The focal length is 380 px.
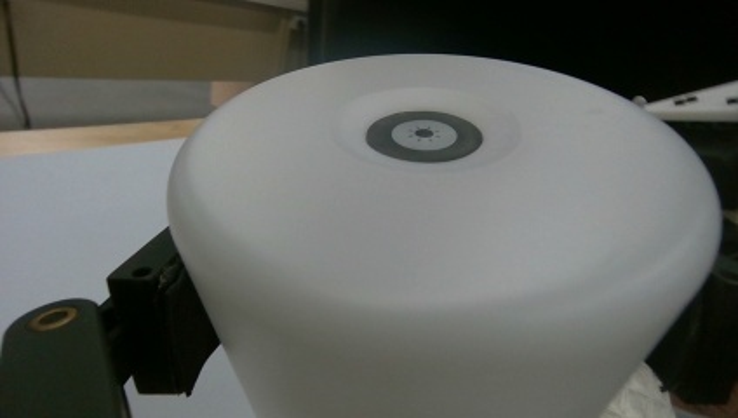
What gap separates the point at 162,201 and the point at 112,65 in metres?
1.352

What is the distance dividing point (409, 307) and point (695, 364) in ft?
0.217

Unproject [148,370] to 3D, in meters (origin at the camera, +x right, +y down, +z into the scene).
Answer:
(-0.045, 0.033, 0.077)

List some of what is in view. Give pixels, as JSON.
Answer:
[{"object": "grey ring", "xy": [423, 136]}]

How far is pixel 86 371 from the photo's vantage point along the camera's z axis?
0.185 feet

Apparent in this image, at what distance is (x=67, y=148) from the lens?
0.335 meters

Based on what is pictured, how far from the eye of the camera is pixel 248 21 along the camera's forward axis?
5.112 ft

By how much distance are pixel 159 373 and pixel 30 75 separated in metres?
1.556

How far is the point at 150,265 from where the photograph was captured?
7.5 cm

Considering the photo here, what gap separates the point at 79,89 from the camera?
1417 millimetres

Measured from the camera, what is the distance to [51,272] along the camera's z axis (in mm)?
212

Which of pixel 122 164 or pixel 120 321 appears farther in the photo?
pixel 122 164

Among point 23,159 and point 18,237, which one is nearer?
point 18,237

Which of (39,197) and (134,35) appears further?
(134,35)

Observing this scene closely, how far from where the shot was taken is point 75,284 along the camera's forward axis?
209 mm

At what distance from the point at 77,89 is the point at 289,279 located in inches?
70.78

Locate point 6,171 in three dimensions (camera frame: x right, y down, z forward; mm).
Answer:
(-263, -27, 273)

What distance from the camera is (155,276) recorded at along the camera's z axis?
0.236ft
